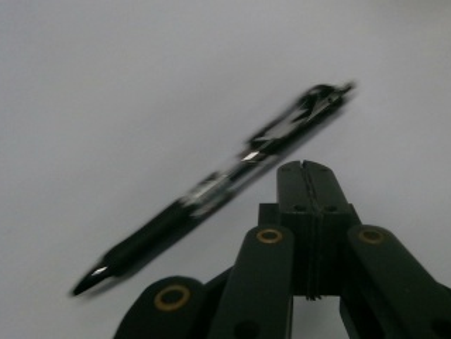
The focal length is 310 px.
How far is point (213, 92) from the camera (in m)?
0.157
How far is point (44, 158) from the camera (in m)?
0.150
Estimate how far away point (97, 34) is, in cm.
18.0
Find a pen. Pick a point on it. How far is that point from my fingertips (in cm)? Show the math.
Where the fingertips would meet: pixel (297, 187), depth ≈ 11.2 cm
Pen: pixel (317, 103), depth ≈ 14.9 cm
Forward = object depth - fingertip depth = 14.9 - 11.2 = 3.7 cm
Right of the fingertips ≈ 1.4 cm
Down from the fingertips ≈ -3.8 cm
Straight-line distance = sqrt(forward^2 + right^2 + down^2) = sqrt(3.7^2 + 1.4^2 + (-3.8)^2) = 5.5 cm
